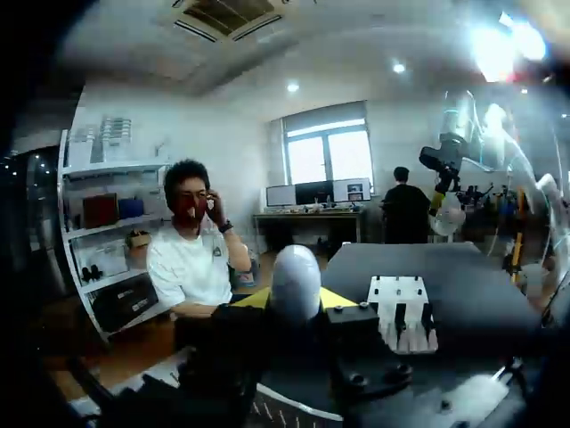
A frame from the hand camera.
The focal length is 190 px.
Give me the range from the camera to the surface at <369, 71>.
I'd estimate 173 cm.
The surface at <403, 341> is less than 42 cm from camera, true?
yep
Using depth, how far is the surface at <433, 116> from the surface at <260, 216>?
Straight line: 333 cm.
